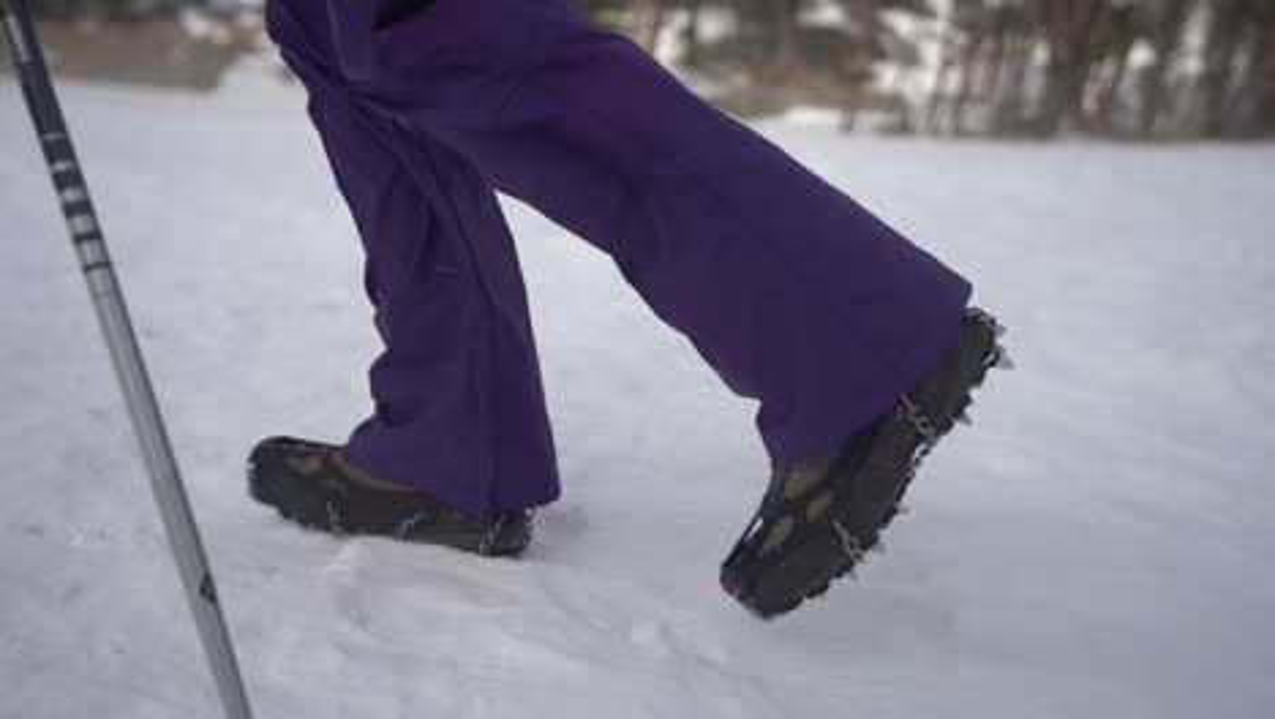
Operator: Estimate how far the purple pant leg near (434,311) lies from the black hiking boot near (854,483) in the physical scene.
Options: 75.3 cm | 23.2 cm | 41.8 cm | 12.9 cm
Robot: 41.8 cm
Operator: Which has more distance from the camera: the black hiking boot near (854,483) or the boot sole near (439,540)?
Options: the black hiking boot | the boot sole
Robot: the boot sole
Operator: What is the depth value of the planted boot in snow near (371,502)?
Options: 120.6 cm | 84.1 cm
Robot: 120.6 cm
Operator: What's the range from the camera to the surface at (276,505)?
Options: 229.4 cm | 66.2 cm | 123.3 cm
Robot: 123.3 cm
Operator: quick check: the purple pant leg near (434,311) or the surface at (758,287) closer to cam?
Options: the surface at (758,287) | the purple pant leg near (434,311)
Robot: the surface at (758,287)
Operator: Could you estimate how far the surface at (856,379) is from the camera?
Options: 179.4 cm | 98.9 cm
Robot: 98.9 cm
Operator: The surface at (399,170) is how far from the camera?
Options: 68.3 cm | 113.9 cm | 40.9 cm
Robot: 113.9 cm
